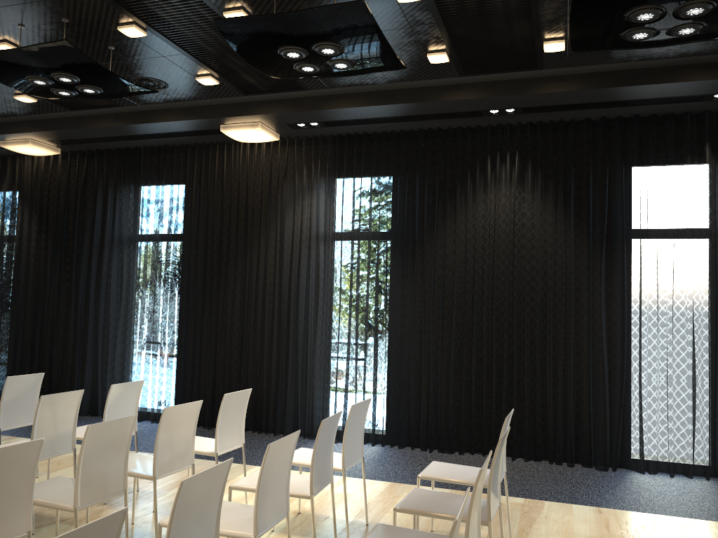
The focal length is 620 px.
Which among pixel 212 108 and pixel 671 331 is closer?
pixel 671 331

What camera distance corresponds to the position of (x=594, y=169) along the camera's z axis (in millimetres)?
6277

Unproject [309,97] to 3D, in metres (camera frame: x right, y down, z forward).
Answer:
(-0.51, -1.78, 6.43)

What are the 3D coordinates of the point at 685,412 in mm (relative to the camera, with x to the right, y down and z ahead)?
(3062, 1345, 5832)

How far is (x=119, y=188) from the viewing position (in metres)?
8.03

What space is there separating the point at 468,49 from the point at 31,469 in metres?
4.38

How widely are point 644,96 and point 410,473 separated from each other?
407 cm

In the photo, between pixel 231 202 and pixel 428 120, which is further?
pixel 231 202

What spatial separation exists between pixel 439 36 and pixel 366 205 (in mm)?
2391

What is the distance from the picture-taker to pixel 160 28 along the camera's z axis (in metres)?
5.00

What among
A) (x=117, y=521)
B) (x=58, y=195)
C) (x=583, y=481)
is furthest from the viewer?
(x=58, y=195)

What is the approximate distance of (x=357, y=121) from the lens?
674cm

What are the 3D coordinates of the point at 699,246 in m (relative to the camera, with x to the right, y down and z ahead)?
(3.24, -0.22, 5.92)

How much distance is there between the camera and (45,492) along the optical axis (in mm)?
3270

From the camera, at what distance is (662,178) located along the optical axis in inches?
239

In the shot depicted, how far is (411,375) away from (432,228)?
1592 mm

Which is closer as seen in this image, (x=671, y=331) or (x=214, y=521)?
(x=214, y=521)

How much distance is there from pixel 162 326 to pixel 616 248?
5.24 metres

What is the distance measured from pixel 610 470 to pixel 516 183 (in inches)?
117

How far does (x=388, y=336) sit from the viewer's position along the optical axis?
22.1 ft

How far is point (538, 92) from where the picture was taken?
5.71 m

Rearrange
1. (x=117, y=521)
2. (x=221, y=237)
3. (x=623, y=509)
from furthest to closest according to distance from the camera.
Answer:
(x=221, y=237)
(x=623, y=509)
(x=117, y=521)

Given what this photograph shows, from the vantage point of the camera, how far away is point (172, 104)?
682 cm
